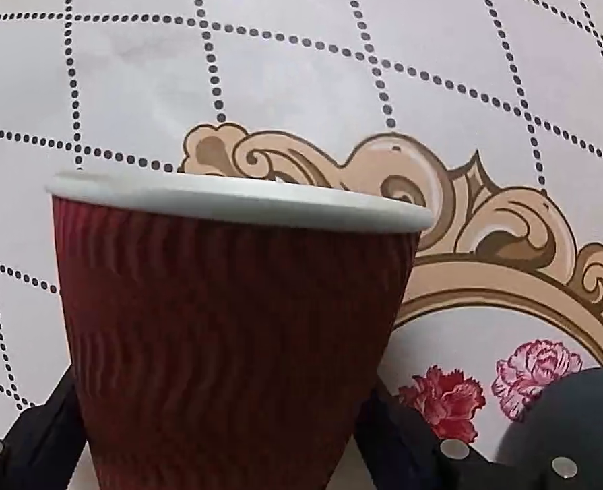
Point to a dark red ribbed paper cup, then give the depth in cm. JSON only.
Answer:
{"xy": [230, 391], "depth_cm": 6.7}

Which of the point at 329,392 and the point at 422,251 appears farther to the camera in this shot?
the point at 422,251

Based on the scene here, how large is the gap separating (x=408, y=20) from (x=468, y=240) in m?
0.082

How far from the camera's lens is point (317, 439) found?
82 mm

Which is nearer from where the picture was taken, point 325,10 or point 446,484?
point 446,484

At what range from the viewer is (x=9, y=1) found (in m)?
0.134

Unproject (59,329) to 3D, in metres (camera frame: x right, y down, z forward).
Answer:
(-0.094, 0.034, 0.141)

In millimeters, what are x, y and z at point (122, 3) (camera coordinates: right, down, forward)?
(-67, -100, 136)

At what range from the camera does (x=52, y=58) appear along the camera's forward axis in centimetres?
13.6

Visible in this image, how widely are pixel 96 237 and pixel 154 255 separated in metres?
0.011

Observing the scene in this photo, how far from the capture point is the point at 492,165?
13.7 cm

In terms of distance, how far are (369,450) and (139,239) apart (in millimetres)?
78

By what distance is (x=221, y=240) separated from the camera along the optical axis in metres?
0.058

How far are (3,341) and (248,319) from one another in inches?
5.73

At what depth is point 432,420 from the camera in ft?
0.460

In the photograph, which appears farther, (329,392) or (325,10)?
(325,10)

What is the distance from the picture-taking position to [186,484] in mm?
73

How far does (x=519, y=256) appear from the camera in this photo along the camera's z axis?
138 millimetres
